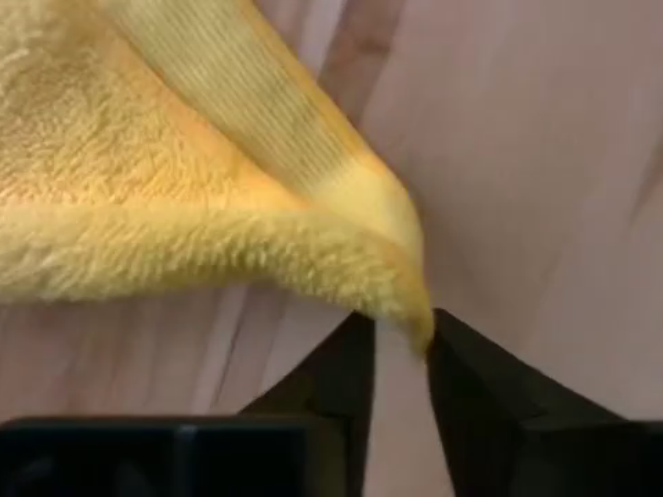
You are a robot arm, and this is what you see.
Question: which is nearer, the spot at pixel x=239, y=192 or the spot at pixel x=479, y=428
Answer: the spot at pixel x=479, y=428

Question: the depth at the spot at pixel x=428, y=402?
Answer: ~0.144 metres

Question: Depth estimate for the spot at pixel x=627, y=399, please.
Answer: ~0.146 metres

Question: Measure the spot at pixel x=239, y=192 to the spot at pixel x=627, y=399, straight line.
Answer: ~0.146 metres

